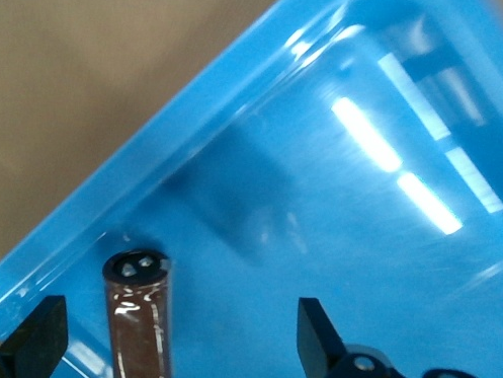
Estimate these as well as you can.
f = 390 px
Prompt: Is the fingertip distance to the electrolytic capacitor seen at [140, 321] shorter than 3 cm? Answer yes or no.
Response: Yes

